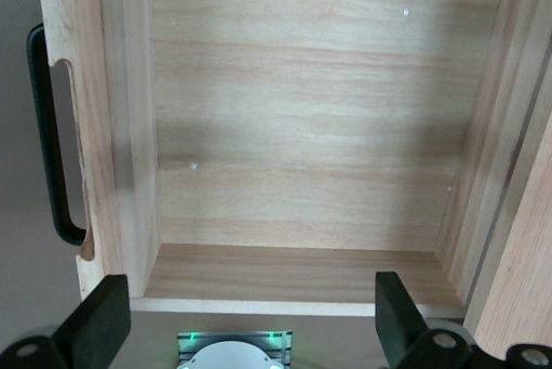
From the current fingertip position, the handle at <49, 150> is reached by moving 14.4 cm to the left, 1.5 cm up and 12.4 cm forward.
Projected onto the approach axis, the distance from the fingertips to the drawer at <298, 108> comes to 18.5 cm.
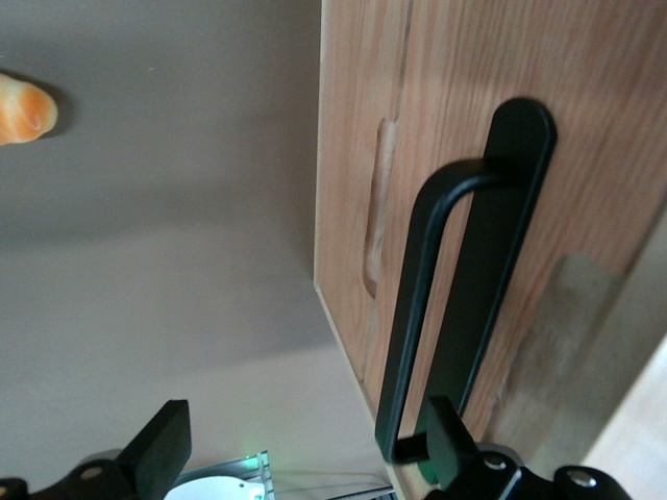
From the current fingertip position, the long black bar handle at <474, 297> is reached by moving 6.8 cm to the right, 3.5 cm up and 0.5 cm forward.
